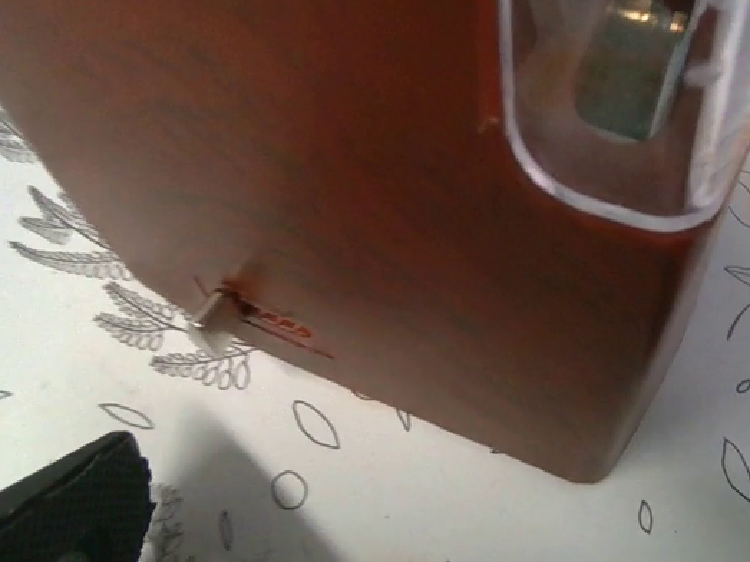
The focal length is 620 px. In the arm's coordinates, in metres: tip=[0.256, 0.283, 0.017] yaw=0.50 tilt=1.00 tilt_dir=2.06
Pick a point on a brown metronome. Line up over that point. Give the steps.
Brown metronome: pixel (385, 113)
Spot straight below the gripper: (457, 481)
Gap right in the picture ≈ -0.005 m
Gap up in the picture ≈ 0.015 m
Picture right, in the arm's axes = (cos(yaw), sin(yaw)) = (cos(0.50), sin(0.50)) = (0.878, 0.479)
Picture up, in the arm's axes = (-sin(yaw), cos(yaw)) = (-0.479, 0.878)
Move = gap right × picture right + gap up × picture up = -0.005 × (0.878, 0.479) + 0.015 × (-0.479, 0.878) = (-0.012, 0.011) m
New position = tip + move = (0.256, 0.283) + (-0.012, 0.011) = (0.244, 0.294) m
Distance to move = √((-0.012)² + 0.011²) = 0.016 m
Lined up before the move (within 0.02 m)? 0.016 < 0.02, so yes
